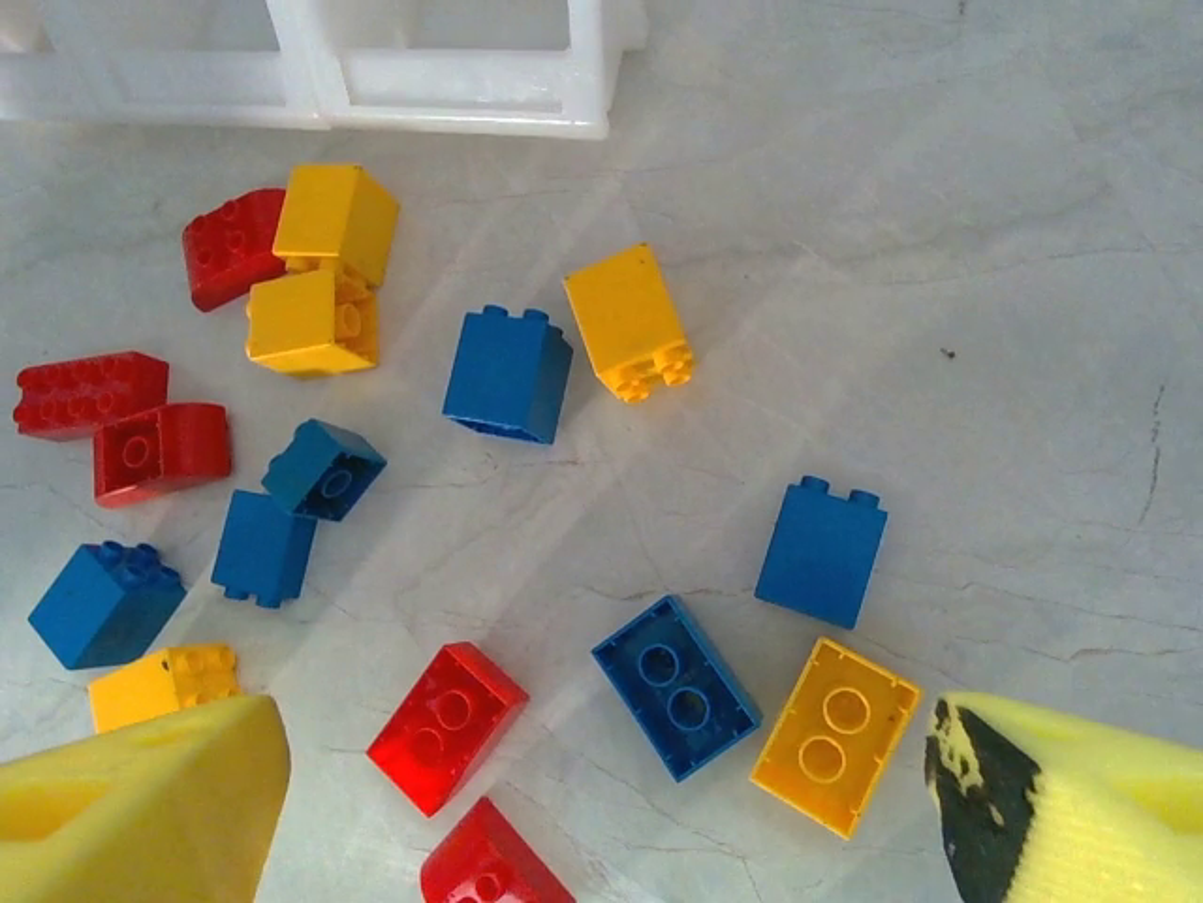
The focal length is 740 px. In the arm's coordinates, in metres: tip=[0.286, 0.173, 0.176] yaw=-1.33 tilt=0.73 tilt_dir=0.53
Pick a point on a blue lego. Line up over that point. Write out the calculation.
Blue lego: at (675, 683)
Where the gripper would land: (718, 669)
Gap right in the image: about -0.015 m
Gap up in the image: about -0.005 m
Image right, in the arm's axes = (cos(yaw), sin(yaw)) = (cos(-1.33), sin(-1.33)) = (0.238, -0.971)
Image up, in the arm's axes = (-sin(yaw), cos(yaw)) = (0.971, 0.238)
Move = gap right * image right + gap up * image up = -0.015 * (0.238, -0.971) + (-0.005) * (0.971, 0.238) = (-0.008, 0.013) m
Target = tip + move = (0.286, 0.173) + (-0.008, 0.013) = (0.278, 0.186) m
Distance to move = sqrt((-0.008)^2 + 0.013^2) = 0.015 m
Lined up to begin with (within 0.02 m)? 0.015 < 0.02, so yes
